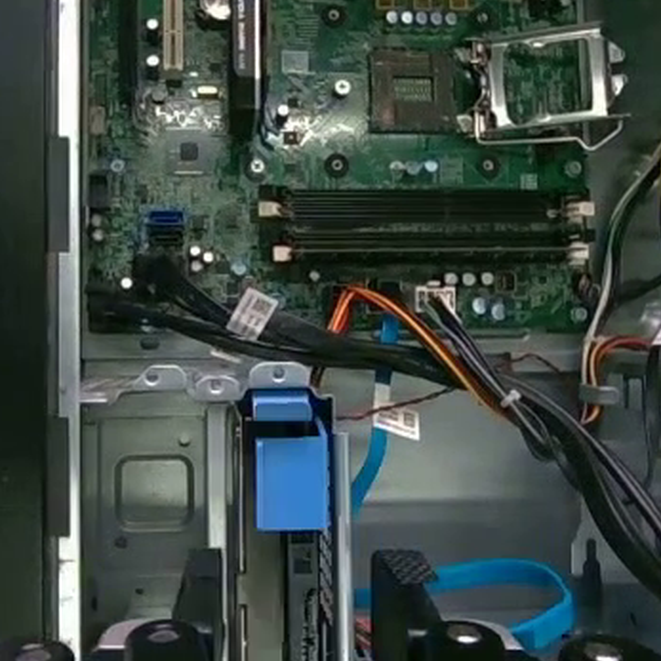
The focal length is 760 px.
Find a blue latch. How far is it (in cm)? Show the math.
Pixel: (292, 463)
Edge pixels: (288, 389), (293, 529)
Span in the image = √((293 - 288)² + (529 - 389)²) = 140 px
Physical span ≈ 4.0 cm
Depth = focal length · physical span / span in the image = 760 · 4.0 / 140 = 21.7 cm
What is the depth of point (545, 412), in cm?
30.7
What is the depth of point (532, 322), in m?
0.370
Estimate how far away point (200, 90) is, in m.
0.362
